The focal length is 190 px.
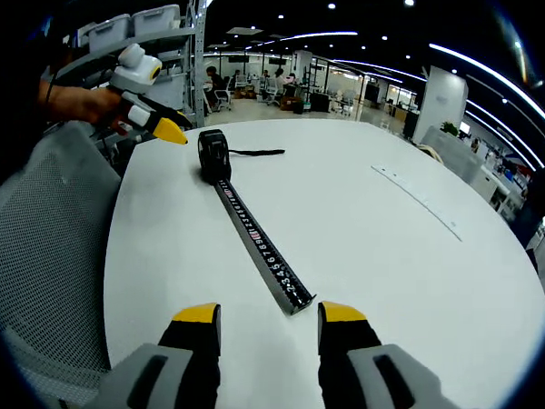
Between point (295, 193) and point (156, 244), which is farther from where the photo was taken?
point (295, 193)

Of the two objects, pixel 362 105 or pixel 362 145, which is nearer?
pixel 362 145

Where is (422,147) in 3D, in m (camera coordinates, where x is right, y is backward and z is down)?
(0.836, -0.794, -0.329)

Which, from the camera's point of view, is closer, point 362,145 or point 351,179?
point 351,179

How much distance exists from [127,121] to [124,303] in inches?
9.47

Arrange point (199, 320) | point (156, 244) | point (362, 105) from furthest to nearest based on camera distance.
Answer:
1. point (362, 105)
2. point (156, 244)
3. point (199, 320)

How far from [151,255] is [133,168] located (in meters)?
0.298

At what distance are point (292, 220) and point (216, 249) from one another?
111 mm

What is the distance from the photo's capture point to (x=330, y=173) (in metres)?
0.394

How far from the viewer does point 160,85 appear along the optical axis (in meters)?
0.870

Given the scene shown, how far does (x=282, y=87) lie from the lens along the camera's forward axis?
15.402 feet

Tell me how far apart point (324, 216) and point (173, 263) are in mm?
217

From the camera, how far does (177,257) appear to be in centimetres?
20.3

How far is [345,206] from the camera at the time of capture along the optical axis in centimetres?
30.4

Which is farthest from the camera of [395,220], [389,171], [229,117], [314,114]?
[314,114]

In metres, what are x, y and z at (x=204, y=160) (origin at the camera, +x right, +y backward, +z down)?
(-0.116, -0.311, -0.077)

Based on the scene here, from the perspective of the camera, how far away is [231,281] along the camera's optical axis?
0.188 metres

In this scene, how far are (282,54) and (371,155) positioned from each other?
22.111ft

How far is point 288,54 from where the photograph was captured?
16.596 ft

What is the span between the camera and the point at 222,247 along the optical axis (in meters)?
0.222

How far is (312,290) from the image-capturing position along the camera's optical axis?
185 millimetres

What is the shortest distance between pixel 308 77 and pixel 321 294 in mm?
5858

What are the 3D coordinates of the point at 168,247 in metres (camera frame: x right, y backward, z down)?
(-0.131, -0.212, 0.053)
